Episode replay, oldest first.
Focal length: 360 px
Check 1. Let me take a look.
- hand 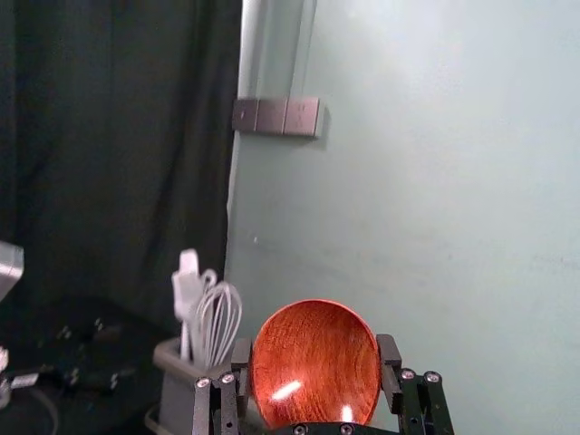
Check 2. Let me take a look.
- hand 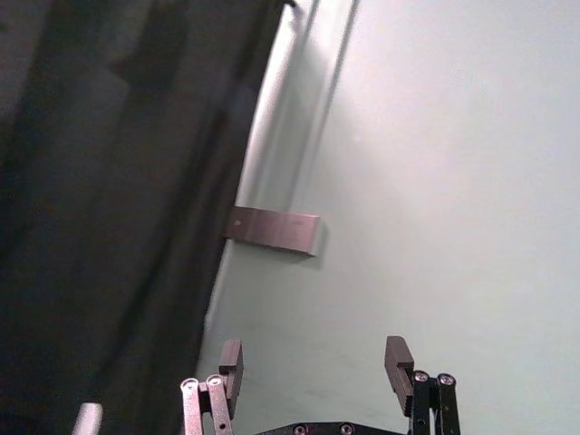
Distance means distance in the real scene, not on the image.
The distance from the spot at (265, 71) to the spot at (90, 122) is 0.485m.
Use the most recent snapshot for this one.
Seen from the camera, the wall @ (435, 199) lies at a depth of 0.714m.
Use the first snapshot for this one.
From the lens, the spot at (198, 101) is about 0.933m away.
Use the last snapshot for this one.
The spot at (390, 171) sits 0.780m from the camera.
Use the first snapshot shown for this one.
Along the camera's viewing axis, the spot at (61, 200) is 0.777m out.
